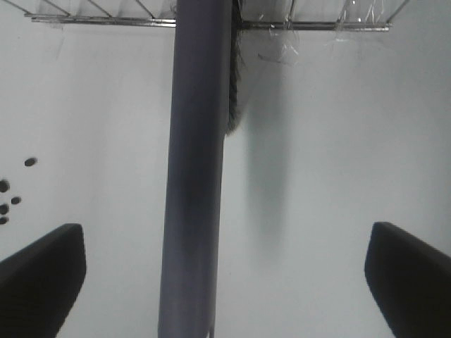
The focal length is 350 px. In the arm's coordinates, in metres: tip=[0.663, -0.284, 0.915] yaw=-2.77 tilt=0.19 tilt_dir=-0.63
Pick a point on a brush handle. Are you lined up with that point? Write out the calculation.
Brush handle: at (201, 77)
Where the gripper would land: (243, 150)
Offset right in the picture: about -0.020 m
Offset up in the picture: about 0.058 m
Picture right, in the arm's axes = (cos(yaw), sin(yaw)) = (cos(-2.77), sin(-2.77)) = (-0.932, -0.363)
Picture up, in the arm's axes = (-sin(yaw), cos(yaw)) = (0.363, -0.932)
Move = offset right * picture right + offset up * picture up = -0.020 * (-0.932, -0.363) + 0.058 * (0.363, -0.932) = (0.040, -0.047) m
Target = tip + move = (0.663, -0.284) + (0.040, -0.047) = (0.703, -0.331) m
Length of the move = sqrt(0.040^2 + (-0.047)^2) = 0.062 m
Lined up (within 0.02 m)? 0.062 >= 0.02, so no
